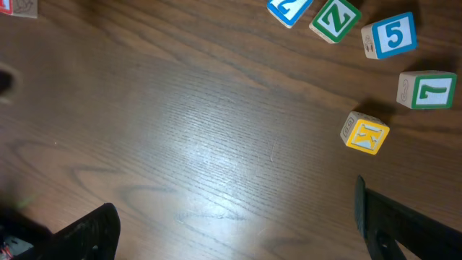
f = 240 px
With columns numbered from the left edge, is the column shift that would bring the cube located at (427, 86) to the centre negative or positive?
Negative.
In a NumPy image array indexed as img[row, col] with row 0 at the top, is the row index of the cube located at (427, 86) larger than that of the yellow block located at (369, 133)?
No.
